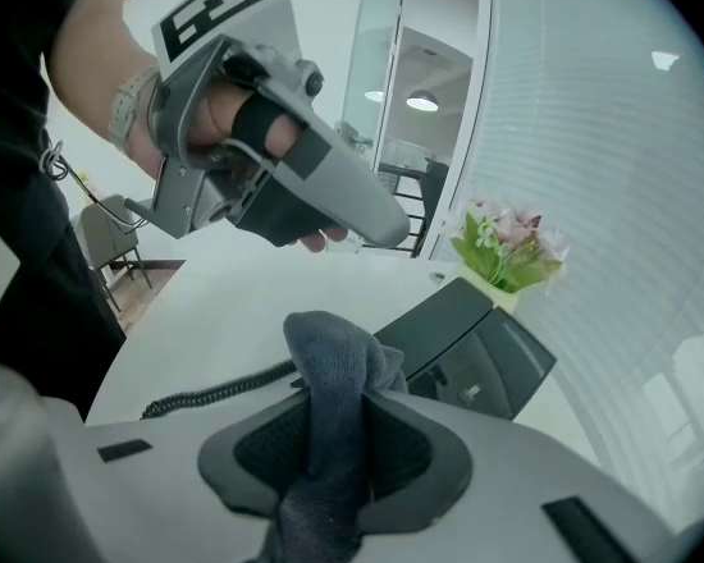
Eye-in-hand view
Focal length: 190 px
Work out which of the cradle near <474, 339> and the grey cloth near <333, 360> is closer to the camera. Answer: The grey cloth
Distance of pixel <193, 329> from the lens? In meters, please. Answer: About 0.184 meters
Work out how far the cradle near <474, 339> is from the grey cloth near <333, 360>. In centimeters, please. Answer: About 11.9 centimeters
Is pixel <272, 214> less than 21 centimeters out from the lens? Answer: Yes
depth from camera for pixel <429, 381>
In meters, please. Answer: About 0.129 meters
